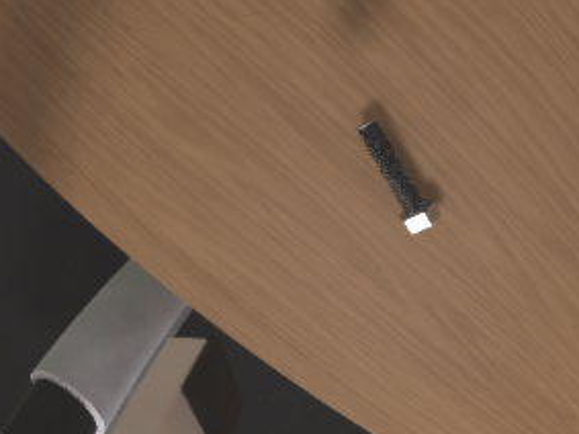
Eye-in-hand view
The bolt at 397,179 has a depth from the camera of seventeen centimetres.
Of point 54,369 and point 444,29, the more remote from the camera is point 54,369.
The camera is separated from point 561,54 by fourteen centimetres.
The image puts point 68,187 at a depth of twenty-five centimetres.
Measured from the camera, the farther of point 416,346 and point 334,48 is point 416,346.
